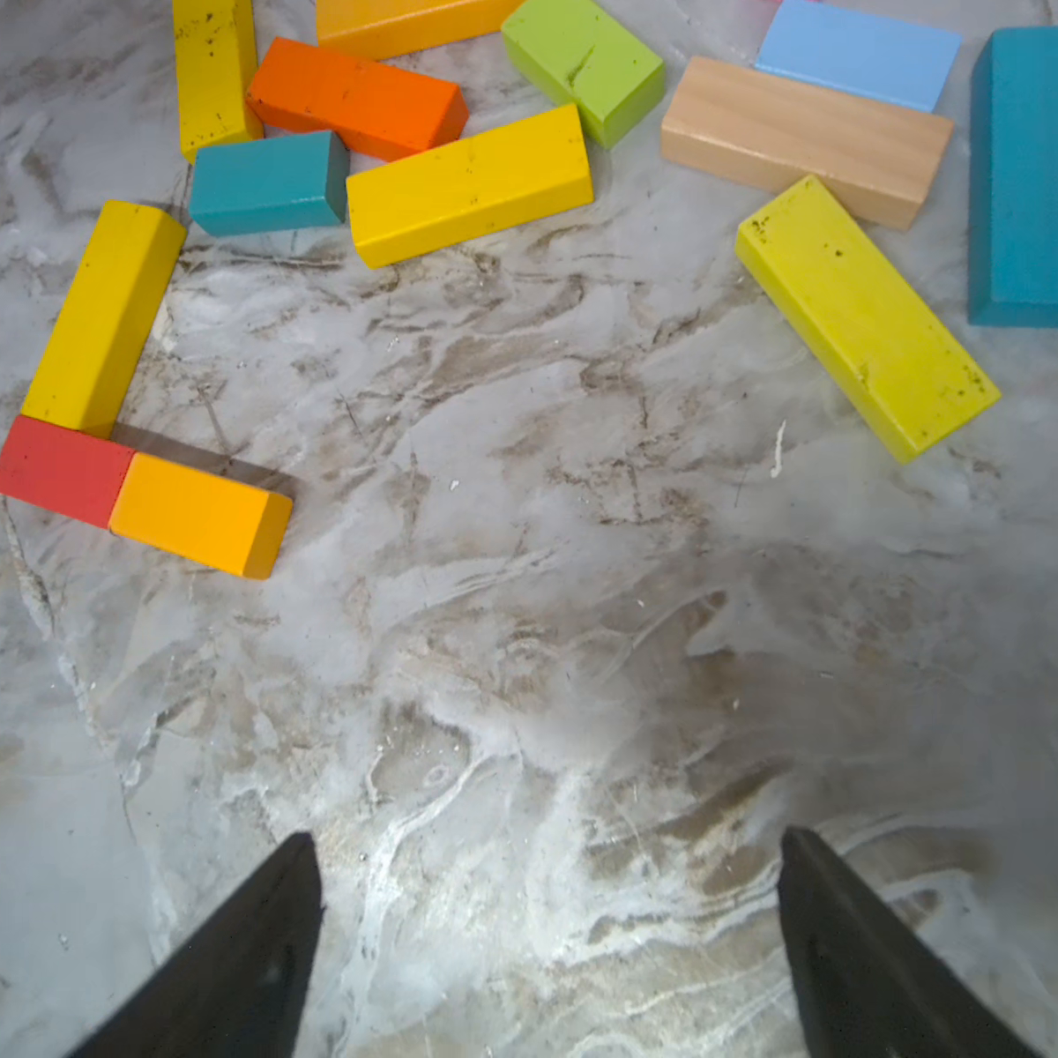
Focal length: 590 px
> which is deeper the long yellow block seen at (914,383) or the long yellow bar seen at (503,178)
The long yellow bar is the more distant one.
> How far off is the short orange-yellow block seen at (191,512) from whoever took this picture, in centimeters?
21.2 centimeters.
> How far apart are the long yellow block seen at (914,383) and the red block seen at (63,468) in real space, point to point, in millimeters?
Straight line: 299 millimeters.
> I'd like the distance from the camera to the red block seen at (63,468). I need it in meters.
Maybe 0.225 meters.
